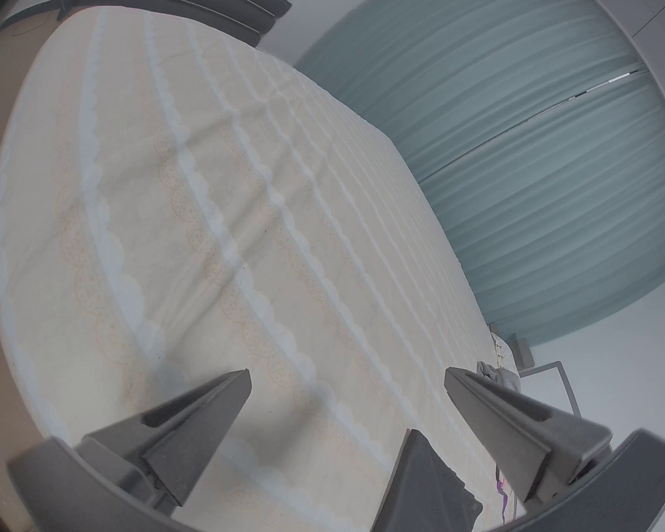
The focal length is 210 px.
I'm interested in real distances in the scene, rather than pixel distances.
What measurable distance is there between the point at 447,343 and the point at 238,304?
441mm

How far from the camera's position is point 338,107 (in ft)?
1.951

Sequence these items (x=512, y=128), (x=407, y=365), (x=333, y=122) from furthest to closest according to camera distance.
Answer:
(x=512, y=128) > (x=333, y=122) > (x=407, y=365)

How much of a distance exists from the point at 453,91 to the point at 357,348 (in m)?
1.759

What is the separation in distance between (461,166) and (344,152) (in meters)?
1.279

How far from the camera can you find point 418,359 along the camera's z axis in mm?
285

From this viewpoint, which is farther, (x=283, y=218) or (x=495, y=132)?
(x=495, y=132)

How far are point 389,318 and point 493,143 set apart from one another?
1558mm

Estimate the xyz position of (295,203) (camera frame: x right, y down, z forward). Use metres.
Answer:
(-0.041, -0.069, 0.227)

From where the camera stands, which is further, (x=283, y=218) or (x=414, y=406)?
(x=414, y=406)

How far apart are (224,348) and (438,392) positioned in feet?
1.107

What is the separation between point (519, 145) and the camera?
97.4 cm

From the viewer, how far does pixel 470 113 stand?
1078 mm

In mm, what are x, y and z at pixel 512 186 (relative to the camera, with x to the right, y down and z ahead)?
(1202, -552, 1095)

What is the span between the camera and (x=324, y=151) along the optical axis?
0.337 m

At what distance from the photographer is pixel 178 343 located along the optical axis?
0.100m

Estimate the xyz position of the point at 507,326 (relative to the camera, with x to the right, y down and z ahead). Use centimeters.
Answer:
(147.2, 50.9, 141.2)

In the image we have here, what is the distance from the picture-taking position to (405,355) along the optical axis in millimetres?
263

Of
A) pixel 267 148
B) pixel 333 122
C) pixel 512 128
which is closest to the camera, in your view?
pixel 267 148

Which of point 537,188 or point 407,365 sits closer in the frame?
point 407,365

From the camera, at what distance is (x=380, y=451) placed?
0.163 metres

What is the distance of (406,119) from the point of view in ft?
4.320

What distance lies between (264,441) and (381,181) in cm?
56.0
